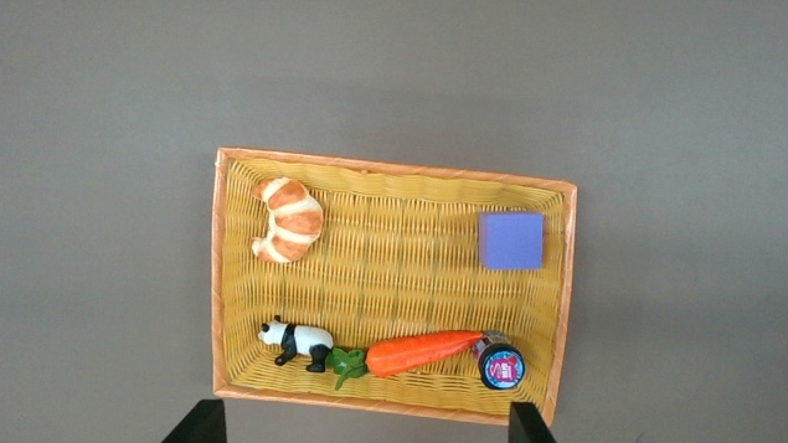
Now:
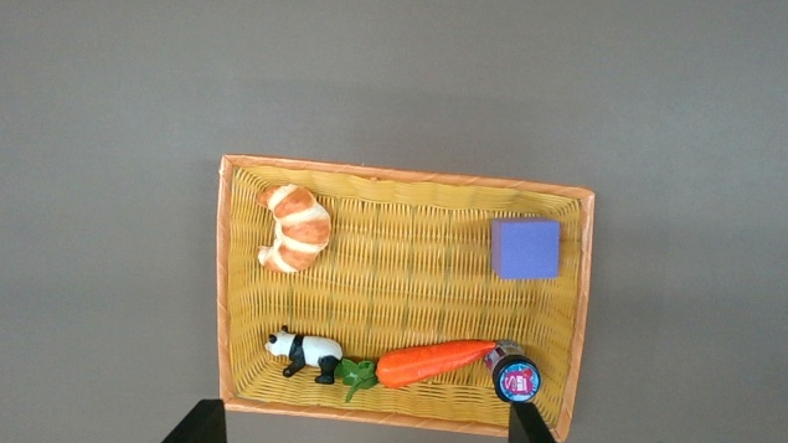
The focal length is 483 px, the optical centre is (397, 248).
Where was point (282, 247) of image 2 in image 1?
[275, 238]
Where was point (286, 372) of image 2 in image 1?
[278, 361]
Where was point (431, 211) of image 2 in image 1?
[420, 205]
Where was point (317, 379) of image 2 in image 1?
[308, 367]
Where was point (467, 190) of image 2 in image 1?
[454, 183]
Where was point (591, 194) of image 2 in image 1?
[574, 187]
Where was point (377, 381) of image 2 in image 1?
[367, 370]
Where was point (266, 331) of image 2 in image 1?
[259, 321]
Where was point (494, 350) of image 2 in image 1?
[481, 340]
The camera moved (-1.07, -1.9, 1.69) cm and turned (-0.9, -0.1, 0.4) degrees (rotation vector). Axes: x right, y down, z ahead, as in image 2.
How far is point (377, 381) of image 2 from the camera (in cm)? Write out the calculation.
In image 1: (367, 370)
Lens distortion: small
With the camera's turn undone = (367, 370) rotated by (0.9, 0.1, -0.4) degrees = (369, 362)
Shift in y = 362 - 381 = -19 px
Pixels from centre = 362 - 248 = 114 px
Depth = (focal length * move down - pixels from centre * move ahead) / shift = (483 * (-1.9) - 114 * 1.69) / (-19) = (-917.7 - 192.66) / (-19) = -1110.36 / (-19) = 58.4 cm
